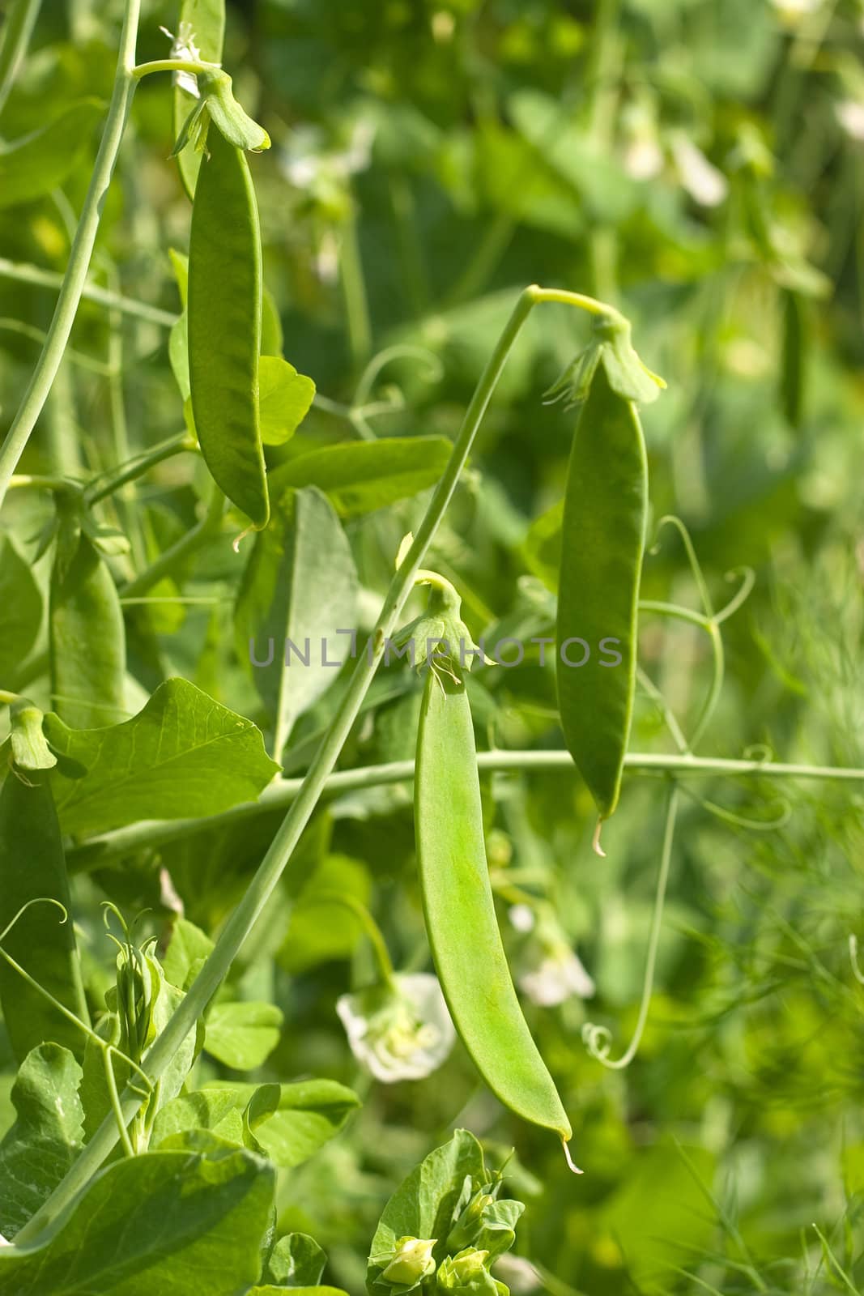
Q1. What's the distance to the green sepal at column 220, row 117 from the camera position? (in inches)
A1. 10.1

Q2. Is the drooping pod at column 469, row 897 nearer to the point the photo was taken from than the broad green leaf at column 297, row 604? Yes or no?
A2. Yes.

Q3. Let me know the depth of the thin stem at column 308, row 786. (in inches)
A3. 10.1

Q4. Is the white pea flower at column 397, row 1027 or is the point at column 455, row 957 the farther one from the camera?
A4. white pea flower at column 397, row 1027

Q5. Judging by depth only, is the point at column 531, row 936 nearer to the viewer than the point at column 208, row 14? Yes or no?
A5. No.

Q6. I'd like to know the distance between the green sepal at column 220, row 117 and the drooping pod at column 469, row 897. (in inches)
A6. 4.5

